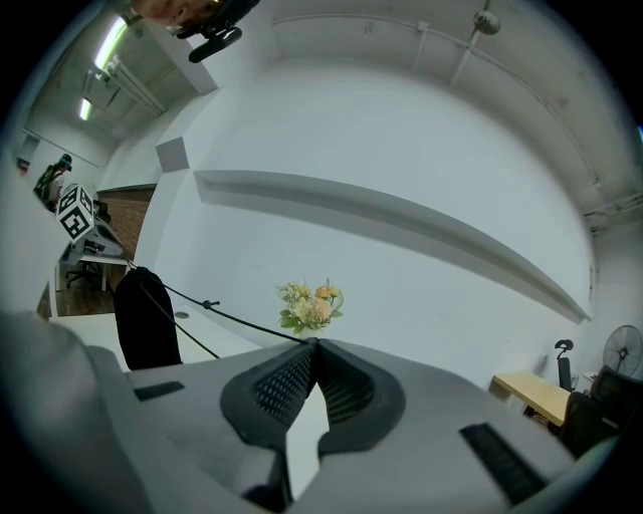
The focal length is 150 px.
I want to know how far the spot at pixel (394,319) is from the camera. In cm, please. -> 64.7 centimeters
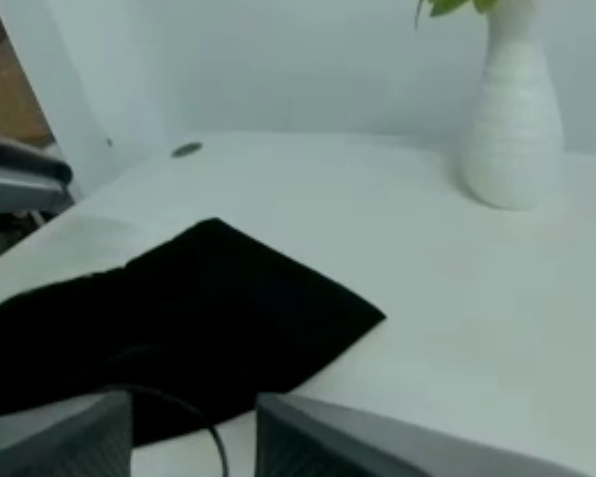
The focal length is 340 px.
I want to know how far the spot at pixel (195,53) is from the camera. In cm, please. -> 79.1 centimeters
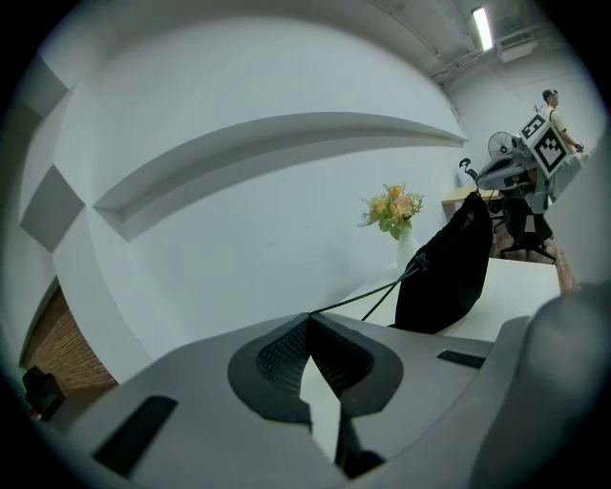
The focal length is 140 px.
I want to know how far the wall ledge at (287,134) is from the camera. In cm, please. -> 56.9 centimeters
